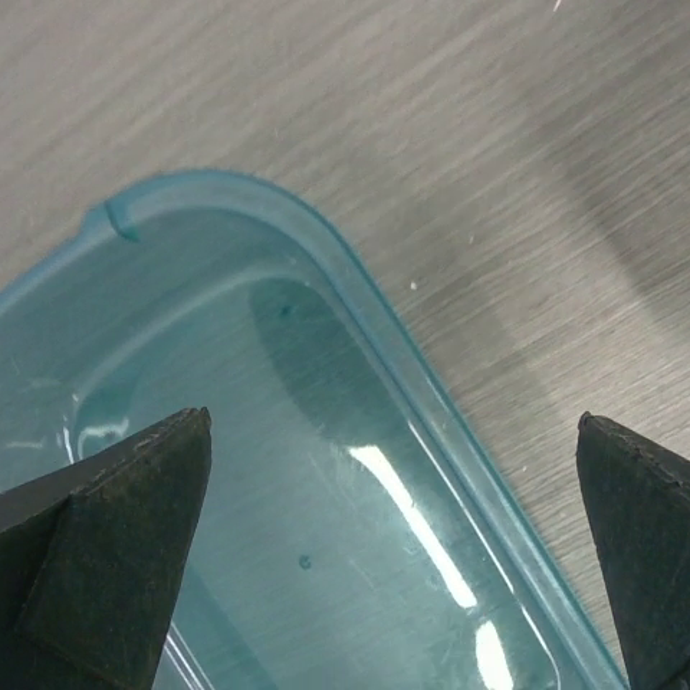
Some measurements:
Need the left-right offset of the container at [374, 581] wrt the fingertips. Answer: The off-center distance of the container at [374, 581] from the gripper centerline is 0.5 in left.
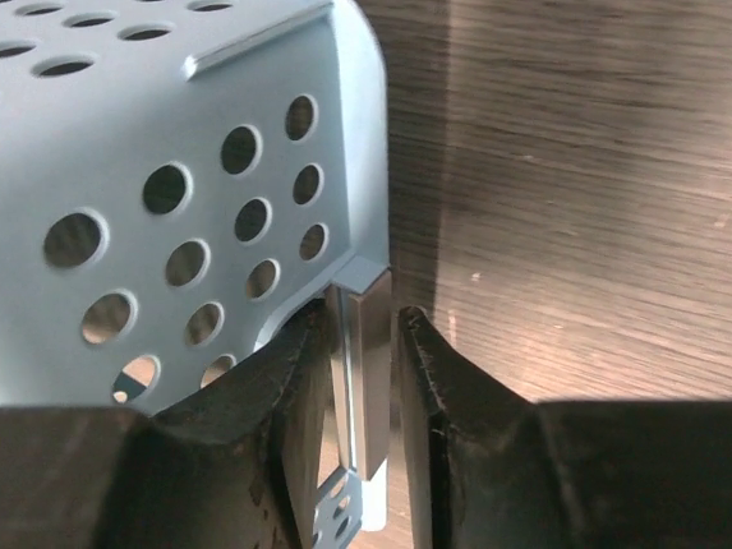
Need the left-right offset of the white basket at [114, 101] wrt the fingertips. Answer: The off-center distance of the white basket at [114, 101] from the gripper centerline is 1.4 in left.
